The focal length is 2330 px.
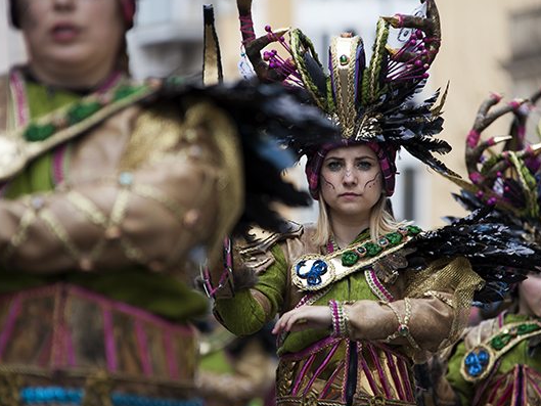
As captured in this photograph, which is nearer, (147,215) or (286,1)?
(147,215)

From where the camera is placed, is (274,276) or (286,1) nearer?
(274,276)

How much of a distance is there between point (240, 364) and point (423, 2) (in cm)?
1409

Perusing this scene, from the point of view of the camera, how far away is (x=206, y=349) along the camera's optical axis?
24.0m

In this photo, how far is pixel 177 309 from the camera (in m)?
7.03

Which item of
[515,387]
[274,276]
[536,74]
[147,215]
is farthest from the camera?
[536,74]

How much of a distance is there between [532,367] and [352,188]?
8.74ft

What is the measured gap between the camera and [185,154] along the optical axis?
6.78 metres

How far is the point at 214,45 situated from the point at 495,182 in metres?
5.28

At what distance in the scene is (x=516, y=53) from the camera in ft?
150

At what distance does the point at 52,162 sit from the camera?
6.76 meters

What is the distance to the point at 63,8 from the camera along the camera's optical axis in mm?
7033

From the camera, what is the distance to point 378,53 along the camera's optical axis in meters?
10.3

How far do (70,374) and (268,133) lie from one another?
1049 mm

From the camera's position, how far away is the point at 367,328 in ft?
30.0

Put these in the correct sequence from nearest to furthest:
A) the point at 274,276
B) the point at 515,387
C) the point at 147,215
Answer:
1. the point at 147,215
2. the point at 274,276
3. the point at 515,387

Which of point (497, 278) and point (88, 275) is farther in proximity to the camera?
point (497, 278)

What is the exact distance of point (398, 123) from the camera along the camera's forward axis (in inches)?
406

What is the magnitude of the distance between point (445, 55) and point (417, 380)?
33391 mm

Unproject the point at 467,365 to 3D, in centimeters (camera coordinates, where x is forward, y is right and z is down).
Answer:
(1234, 105, 86)

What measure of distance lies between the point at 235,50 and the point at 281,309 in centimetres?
4047

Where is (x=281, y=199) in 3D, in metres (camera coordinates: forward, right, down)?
(7.29, 0.04, -0.01)

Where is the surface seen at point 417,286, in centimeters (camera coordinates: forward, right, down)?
(997, 63, 36)
